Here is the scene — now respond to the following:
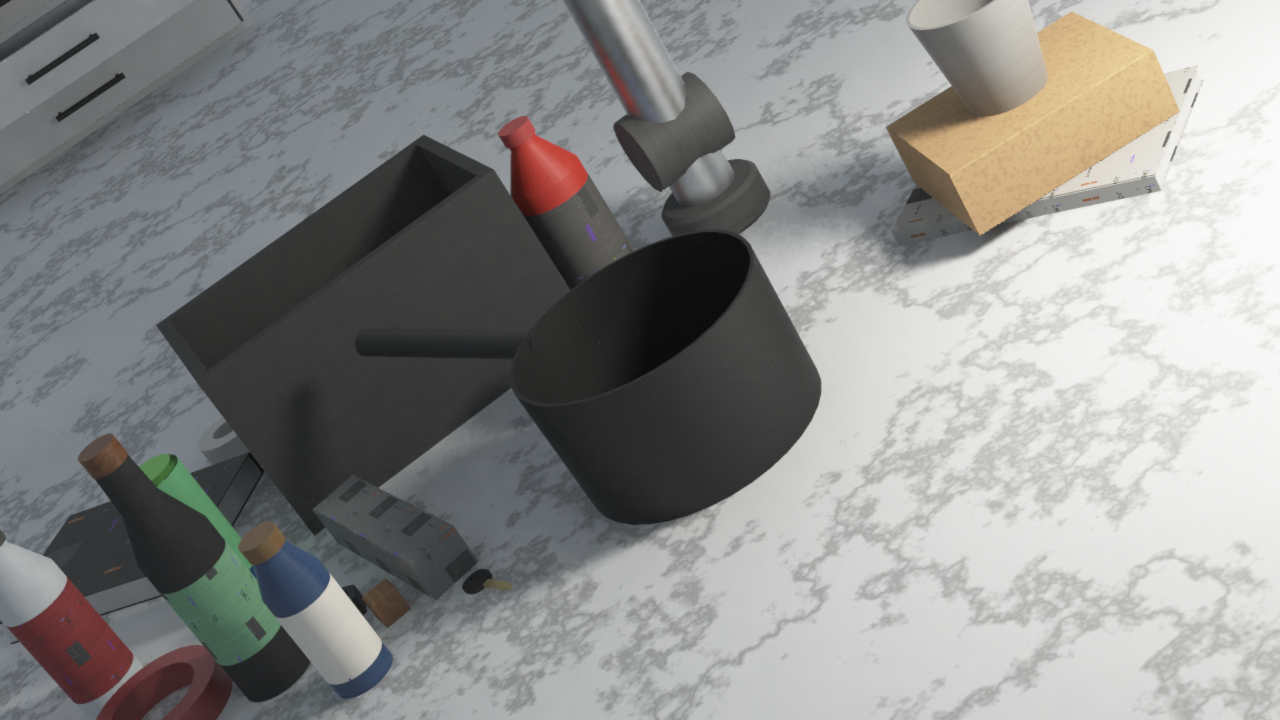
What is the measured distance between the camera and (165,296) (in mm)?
2334

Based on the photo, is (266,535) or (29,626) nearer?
(266,535)

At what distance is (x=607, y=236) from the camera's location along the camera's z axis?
1.634m

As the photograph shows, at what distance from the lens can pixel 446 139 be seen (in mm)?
2271

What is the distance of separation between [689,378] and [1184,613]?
15.42 inches

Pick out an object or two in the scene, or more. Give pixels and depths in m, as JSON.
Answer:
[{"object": "box", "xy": [396, 536], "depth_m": 1.418}]

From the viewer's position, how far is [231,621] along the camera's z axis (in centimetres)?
136.5

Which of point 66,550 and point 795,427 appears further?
point 66,550

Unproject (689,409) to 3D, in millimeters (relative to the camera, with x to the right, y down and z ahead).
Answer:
(34, 34, 1268)

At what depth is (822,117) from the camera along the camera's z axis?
1.751 meters

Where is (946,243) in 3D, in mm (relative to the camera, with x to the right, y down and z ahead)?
(236, -90, 1437)

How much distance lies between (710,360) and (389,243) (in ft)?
1.292

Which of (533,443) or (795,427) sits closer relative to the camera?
(795,427)

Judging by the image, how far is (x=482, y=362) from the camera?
1.603 meters

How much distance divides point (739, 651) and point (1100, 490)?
0.240m

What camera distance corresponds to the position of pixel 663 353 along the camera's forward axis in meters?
1.462

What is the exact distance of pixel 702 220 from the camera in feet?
5.334

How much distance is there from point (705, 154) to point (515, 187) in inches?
6.58
